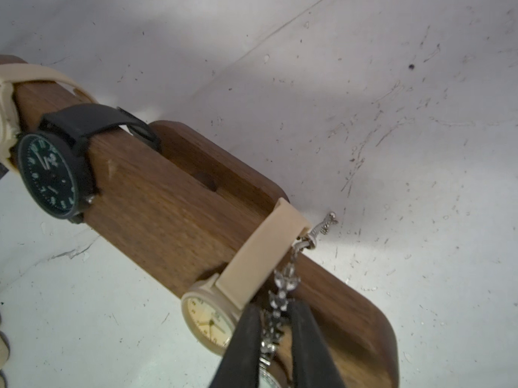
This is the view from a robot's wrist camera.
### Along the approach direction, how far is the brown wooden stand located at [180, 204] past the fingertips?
0.027 m

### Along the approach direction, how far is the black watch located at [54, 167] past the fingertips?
0.038 m

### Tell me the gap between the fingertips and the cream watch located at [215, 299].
0.023 m

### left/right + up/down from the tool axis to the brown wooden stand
0.040 m left, 0.029 m up

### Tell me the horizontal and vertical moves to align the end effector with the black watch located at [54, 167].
0.098 m left, 0.039 m up

